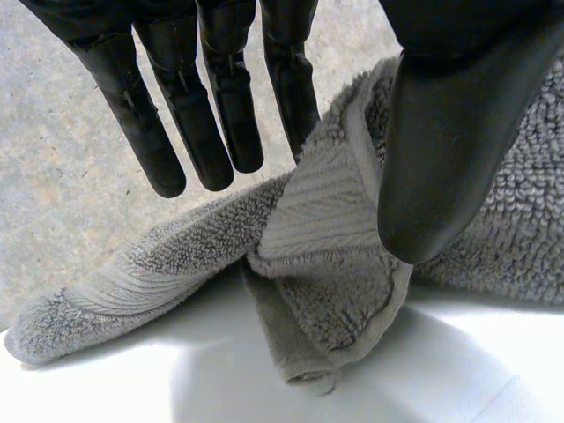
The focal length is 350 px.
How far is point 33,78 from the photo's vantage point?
1.611 ft

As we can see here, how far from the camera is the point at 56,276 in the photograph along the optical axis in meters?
0.513

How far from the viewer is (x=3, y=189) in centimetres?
48.3

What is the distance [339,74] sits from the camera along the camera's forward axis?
690mm

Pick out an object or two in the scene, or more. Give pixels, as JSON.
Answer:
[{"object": "towel", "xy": [326, 265]}]

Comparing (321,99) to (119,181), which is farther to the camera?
(321,99)

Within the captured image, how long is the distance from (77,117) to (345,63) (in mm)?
497

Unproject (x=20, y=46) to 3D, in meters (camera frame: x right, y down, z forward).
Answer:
(-0.369, -0.237, 0.483)

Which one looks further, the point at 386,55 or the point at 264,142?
the point at 386,55

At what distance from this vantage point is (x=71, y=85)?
20.05 inches

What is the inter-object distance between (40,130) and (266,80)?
1.207 ft

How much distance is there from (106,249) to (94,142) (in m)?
0.166

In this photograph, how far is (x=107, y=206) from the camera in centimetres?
53.6

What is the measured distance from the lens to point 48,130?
50.0 centimetres

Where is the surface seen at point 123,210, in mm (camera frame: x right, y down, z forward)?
(-252, -7, 545)

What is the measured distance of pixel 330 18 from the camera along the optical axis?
67.5cm

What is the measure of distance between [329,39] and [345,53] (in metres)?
0.043

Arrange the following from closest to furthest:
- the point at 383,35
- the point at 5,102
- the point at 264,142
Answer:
the point at 5,102 < the point at 264,142 < the point at 383,35
